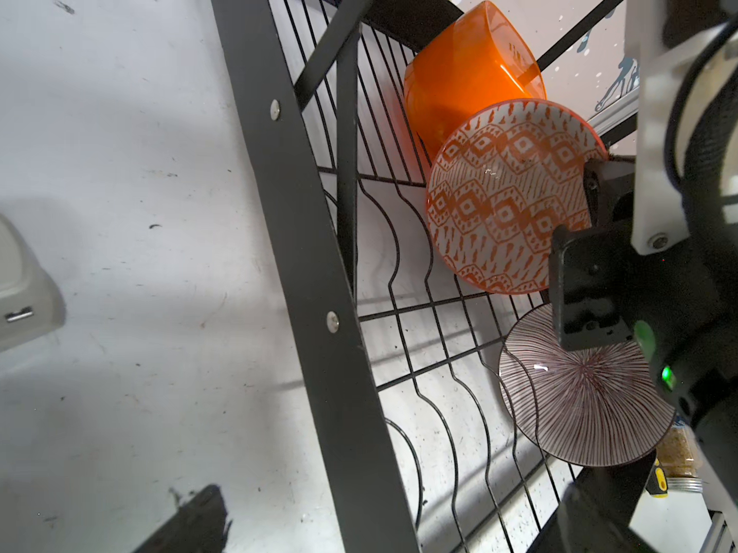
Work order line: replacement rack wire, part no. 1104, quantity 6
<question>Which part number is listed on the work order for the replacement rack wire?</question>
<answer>1104</answer>
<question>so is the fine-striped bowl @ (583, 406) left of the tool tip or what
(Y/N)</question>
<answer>N</answer>
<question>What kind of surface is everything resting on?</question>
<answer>A scuffed, marked white surface</answer>
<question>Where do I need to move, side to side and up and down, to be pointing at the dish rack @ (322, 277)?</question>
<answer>27 mm left and 32 mm up in the gripper's frame.</answer>
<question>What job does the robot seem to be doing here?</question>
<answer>Placing or picking up dishes at a rack</answer>
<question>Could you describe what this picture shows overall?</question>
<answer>A black metal rack stands on a scuffed white surface, holding an orange cup and two patterned bowls. Part of a black and white robot arm with a small green light reaches in from the right. A jar with a metal lid is partly visible near the lower right corner.</answer>
